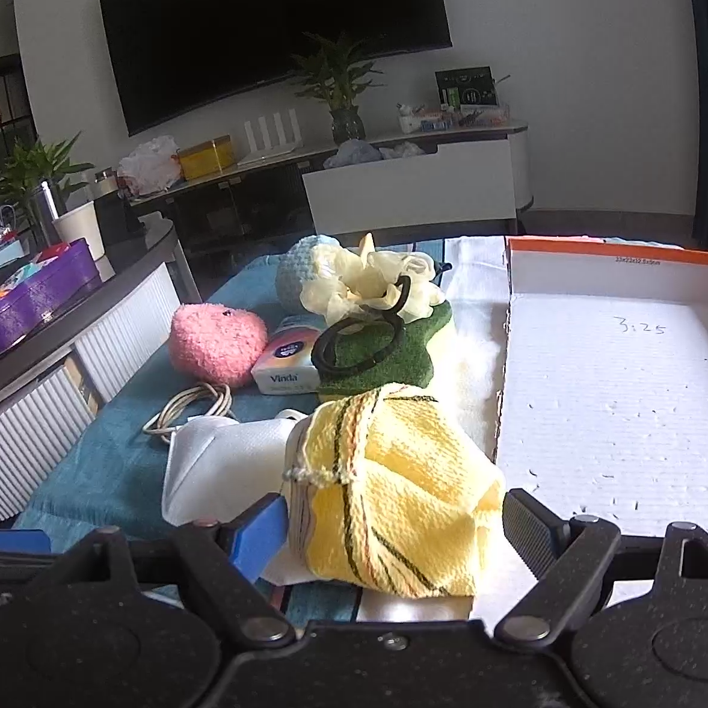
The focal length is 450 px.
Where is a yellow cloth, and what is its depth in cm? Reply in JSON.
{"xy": [397, 500], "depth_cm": 15.3}
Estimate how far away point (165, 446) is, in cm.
28.5
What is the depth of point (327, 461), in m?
0.147
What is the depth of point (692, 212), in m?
1.338
